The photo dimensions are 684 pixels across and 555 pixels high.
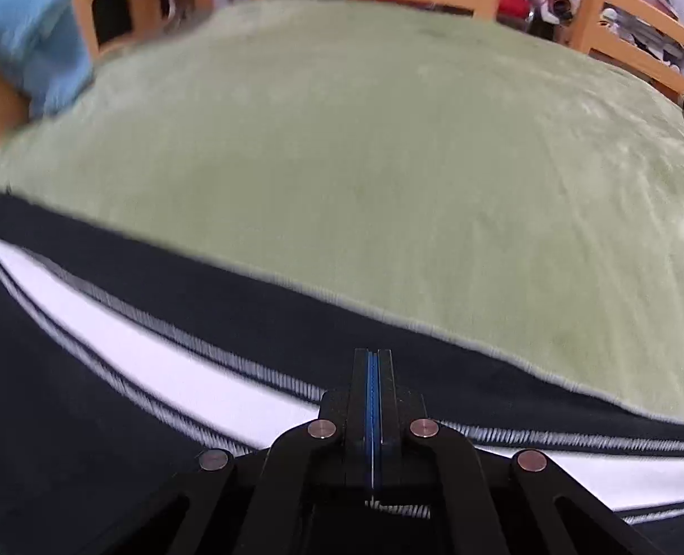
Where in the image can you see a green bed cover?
[393,159]

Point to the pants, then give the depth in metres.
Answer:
[113, 339], 0.155 metres

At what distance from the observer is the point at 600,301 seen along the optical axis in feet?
0.663

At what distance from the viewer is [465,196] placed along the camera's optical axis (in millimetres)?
265

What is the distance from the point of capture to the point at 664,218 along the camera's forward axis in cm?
25.9

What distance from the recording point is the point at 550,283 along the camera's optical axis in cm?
21.3

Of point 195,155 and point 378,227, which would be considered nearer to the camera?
point 378,227

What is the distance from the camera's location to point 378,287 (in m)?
0.215

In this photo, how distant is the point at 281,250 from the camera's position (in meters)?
0.233

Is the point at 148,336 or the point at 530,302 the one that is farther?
the point at 530,302

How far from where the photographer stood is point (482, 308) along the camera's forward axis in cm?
20.3

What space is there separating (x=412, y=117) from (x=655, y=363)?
33.2cm

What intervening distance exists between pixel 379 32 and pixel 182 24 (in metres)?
0.629

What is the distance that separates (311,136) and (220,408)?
0.267 meters

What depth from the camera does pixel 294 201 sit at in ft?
0.857

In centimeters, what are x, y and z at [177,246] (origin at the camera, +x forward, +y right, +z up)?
(23.6, -12.3, 2.3)

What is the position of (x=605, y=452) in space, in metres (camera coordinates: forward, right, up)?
(0.106, 0.115, -0.080)

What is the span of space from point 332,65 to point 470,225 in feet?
1.165

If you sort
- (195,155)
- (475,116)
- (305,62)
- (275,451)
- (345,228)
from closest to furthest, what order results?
(275,451), (345,228), (195,155), (475,116), (305,62)
